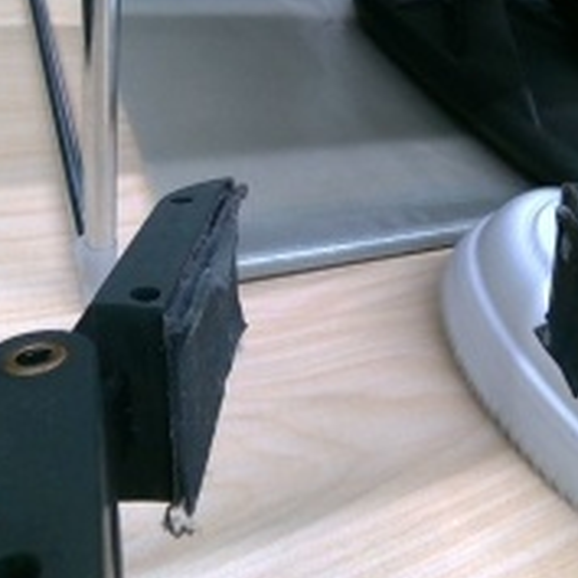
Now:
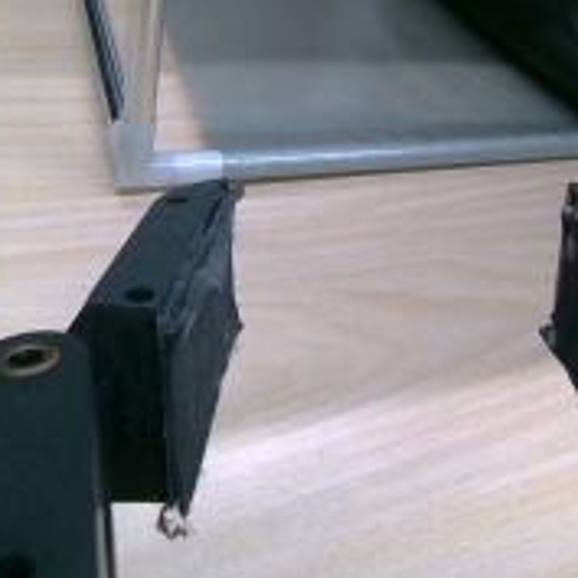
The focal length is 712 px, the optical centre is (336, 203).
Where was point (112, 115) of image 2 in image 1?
[78, 226]
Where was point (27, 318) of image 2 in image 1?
out of view
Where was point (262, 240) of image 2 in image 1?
hidden
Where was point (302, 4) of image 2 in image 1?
[264, 87]
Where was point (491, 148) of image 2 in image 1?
[449, 232]
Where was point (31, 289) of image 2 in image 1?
hidden
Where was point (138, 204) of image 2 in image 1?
hidden
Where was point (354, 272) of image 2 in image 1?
[315, 375]
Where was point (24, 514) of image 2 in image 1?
on the gripper
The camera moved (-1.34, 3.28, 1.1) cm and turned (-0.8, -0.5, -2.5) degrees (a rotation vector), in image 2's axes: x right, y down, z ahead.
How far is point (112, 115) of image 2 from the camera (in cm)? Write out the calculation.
In image 1: (78, 226)
Lens distortion: small
Corrected for the turn = (78, 226) rotated by (0.8, 0.5, 2.5) degrees = (85, 205)
Parallax in y = 205 - 115 = 90 px
Pixels from centre = 205 - 203 = 2 px
Depth = (focal length · move down - pixels from centre · move ahead) / parallax = (712 · 3.28 - 2 · 1.1) / 90 = (2335.36 - 2.2) / 90 = 2333.16 / 90 = 25.9 cm
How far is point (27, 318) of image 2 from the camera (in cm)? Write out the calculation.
In image 1: out of view, so can't triangulate
Estimated depth ≈ 19.5 cm
